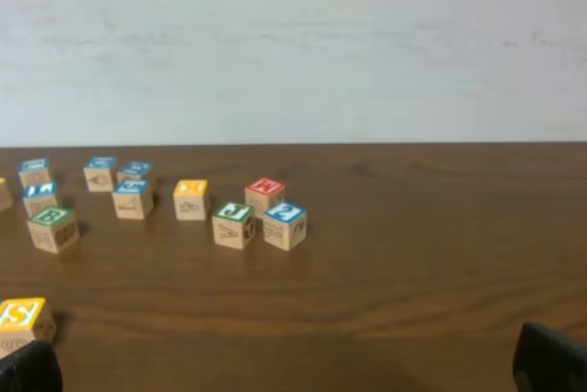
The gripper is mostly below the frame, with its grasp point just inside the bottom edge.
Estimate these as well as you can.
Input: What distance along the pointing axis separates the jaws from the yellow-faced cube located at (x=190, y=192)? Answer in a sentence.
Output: The axial distance from the jaws to the yellow-faced cube located at (x=190, y=192) is 0.338 m.
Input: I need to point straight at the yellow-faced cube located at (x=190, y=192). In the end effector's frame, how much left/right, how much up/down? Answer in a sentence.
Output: The sideways and vertical offset from the gripper's axis to the yellow-faced cube located at (x=190, y=192) is 0.087 m to the left and 0.097 m down.
